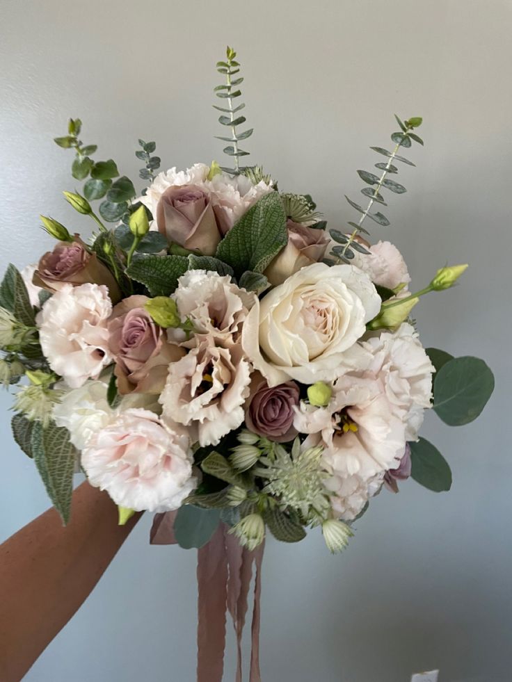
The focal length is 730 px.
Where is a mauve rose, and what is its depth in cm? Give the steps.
Location: (139, 348)
Edges: (126, 298), (152, 394)
Apparent span = √((152 - 126)² + (394 - 298)²) = 99 px
Physical span ≈ 6.5 cm
Depth = focal length · physical span / apparent span = 730 · 6.5 / 99 = 47.9 cm
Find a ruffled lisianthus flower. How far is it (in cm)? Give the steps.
Location: (355, 439)
Edges: (353, 377), (356, 514)
Apparent span = √((356 - 353)² + (514 - 377)²) = 137 px
Physical span ≈ 9.4 cm
Depth = focal length · physical span / apparent span = 730 · 9.4 / 137 = 50.1 cm
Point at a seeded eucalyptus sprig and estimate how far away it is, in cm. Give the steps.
Location: (376, 189)
Edges: (340, 260), (415, 117)
Apparent span = √((415 - 340)² + (260 - 117)²) = 161 px
Physical span ≈ 12.5 cm
Depth = focal length · physical span / apparent span = 730 · 12.5 / 161 = 56.7 cm
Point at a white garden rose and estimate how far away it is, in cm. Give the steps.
Location: (310, 324)
Edges: (254, 366), (370, 282)
Apparent span = √((370 - 254)² + (366 - 282)²) = 143 px
Physical span ≈ 9.5 cm
Depth = focal length · physical span / apparent span = 730 · 9.5 / 143 = 48.5 cm
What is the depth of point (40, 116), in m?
0.745
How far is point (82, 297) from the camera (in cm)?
48.1
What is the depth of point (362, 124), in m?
0.814
